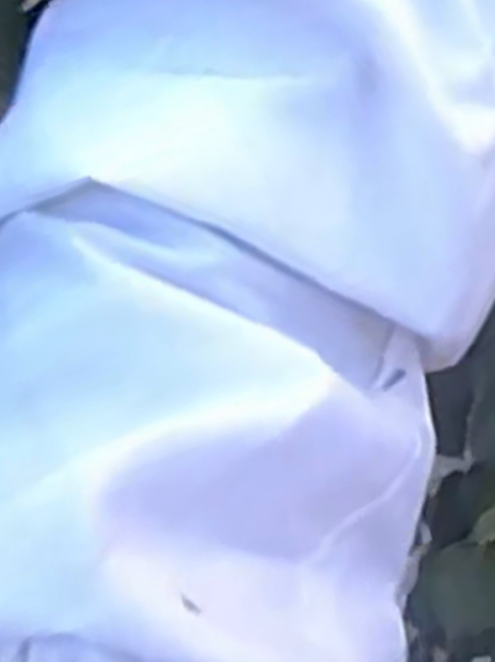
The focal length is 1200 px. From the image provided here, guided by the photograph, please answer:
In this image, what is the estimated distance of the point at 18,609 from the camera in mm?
197

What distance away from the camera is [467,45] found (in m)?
0.234

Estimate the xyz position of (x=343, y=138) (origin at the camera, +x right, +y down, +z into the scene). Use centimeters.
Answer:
(1.9, -3.8, 23.8)

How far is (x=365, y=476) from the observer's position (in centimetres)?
24.7

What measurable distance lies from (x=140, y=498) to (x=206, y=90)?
8.2cm

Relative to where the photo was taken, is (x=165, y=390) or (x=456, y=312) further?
(x=456, y=312)

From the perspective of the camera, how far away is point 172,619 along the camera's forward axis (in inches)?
7.89

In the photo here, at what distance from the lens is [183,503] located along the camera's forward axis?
205 millimetres

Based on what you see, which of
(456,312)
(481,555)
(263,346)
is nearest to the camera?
(263,346)

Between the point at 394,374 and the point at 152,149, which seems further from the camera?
the point at 394,374

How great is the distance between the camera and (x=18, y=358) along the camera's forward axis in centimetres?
23.2

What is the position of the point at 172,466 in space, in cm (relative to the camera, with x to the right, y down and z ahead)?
(-1.2, 2.2, 20.3)

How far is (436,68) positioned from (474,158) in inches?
0.78

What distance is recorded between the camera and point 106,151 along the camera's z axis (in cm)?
23.0

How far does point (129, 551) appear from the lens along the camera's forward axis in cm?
19.7

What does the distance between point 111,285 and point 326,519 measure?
0.217 ft

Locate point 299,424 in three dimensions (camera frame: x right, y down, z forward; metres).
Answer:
(0.010, 0.017, 0.221)

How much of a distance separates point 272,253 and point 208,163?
2.2 cm

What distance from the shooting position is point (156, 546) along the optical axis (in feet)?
0.657

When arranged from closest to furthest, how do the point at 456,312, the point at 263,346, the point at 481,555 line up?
1. the point at 263,346
2. the point at 456,312
3. the point at 481,555

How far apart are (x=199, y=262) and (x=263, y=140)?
0.088 feet
